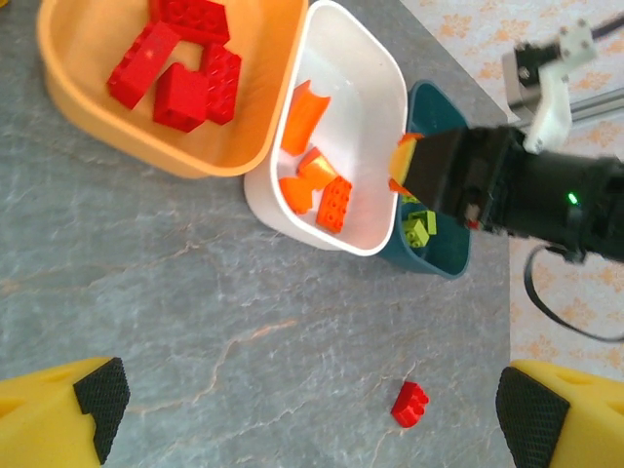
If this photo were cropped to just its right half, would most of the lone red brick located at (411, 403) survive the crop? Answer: yes
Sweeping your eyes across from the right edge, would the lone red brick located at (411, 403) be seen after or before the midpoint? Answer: before
